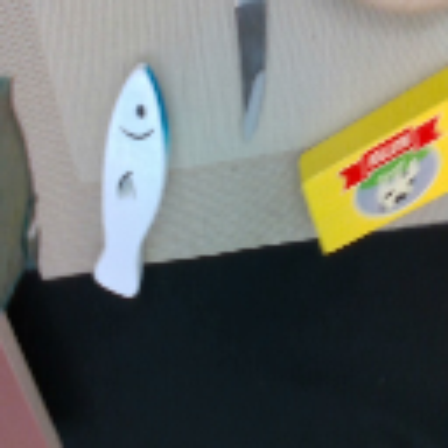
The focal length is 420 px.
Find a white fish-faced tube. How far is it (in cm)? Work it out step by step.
Position in the image: (134, 155)
Opposite edges: (102, 179), (162, 184)
Size in the image = √((162 - 102)² + (184 - 179)²) = 60 px
True size ≈ 3.0 cm
Depth = focal length × true size / size in the image = 420 × 3.0 / 60 = 21.0 cm
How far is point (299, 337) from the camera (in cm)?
27.2
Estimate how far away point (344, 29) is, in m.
0.20
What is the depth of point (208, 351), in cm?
27.6
